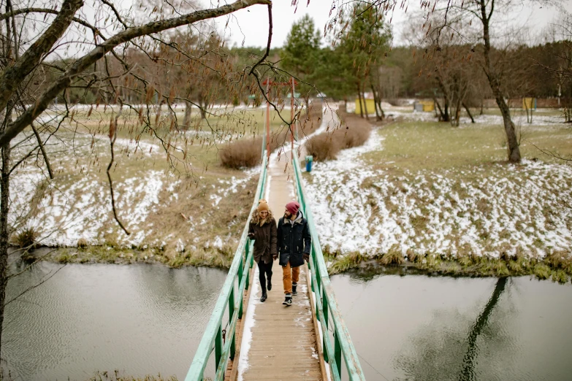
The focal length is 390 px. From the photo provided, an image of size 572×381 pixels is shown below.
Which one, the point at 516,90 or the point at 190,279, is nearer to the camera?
the point at 190,279

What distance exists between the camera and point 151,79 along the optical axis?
386cm

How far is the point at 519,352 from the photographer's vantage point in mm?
7863

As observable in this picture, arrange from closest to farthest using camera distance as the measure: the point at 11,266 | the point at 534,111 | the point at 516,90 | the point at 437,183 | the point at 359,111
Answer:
the point at 11,266
the point at 437,183
the point at 516,90
the point at 534,111
the point at 359,111

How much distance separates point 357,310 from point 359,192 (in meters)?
6.70

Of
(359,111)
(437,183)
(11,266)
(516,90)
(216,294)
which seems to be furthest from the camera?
(359,111)

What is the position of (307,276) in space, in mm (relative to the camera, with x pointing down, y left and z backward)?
(1487, -380, -6820)

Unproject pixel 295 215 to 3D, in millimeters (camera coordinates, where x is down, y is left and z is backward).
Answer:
(363, -137, -5664)

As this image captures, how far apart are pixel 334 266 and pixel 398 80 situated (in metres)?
53.2

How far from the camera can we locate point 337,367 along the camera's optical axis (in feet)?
12.2

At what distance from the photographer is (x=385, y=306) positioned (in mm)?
9711

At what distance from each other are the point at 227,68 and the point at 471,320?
26.3ft

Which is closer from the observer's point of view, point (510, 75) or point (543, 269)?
point (543, 269)

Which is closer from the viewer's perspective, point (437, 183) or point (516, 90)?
point (437, 183)

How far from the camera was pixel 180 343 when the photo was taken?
8.29 meters

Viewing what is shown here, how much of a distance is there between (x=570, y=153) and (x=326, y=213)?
35.2 feet

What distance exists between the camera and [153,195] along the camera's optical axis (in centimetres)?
1597

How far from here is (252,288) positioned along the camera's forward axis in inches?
253

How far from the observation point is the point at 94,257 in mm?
12875

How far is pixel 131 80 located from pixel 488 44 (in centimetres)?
1431

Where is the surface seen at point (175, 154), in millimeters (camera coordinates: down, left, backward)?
(-2004, 6113, -21812)

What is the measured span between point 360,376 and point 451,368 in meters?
5.48

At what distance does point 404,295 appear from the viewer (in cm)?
1023
